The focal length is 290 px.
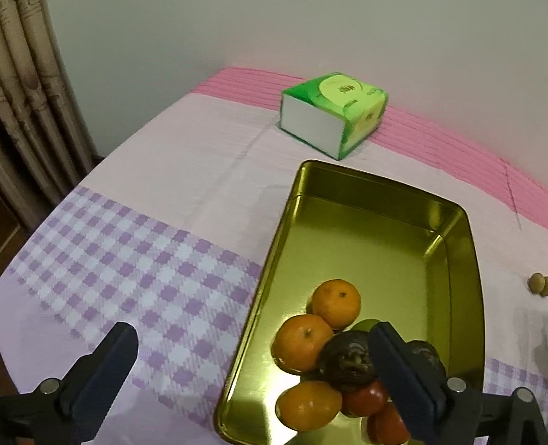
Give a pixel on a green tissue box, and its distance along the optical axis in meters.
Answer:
(330, 114), 0.309 meters

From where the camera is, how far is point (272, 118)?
0.395 meters

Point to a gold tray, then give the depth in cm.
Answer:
(459, 253), 23.4 cm

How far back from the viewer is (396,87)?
434 mm

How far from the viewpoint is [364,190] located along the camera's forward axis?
0.269 m

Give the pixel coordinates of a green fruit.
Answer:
[366, 324]

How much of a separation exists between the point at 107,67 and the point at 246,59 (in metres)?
0.457

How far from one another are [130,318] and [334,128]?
28.9cm

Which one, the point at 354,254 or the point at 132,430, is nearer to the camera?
the point at 132,430

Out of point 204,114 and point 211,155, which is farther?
point 204,114

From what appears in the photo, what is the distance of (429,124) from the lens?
43.6 cm

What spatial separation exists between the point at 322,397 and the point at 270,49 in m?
0.548

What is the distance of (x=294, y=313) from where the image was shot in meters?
0.217

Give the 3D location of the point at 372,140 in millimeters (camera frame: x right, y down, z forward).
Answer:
(142, -119, 383)

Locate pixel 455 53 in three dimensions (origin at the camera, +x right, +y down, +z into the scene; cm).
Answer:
(29.9, -27.9, 33.6)

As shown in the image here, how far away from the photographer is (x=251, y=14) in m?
0.430

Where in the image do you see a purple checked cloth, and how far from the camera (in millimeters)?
[125, 262], 235 millimeters

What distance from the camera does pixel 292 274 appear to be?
23.8 centimetres

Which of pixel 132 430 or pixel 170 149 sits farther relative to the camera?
pixel 170 149

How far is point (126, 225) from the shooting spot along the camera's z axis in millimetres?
262

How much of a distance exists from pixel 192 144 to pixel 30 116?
2.621 ft
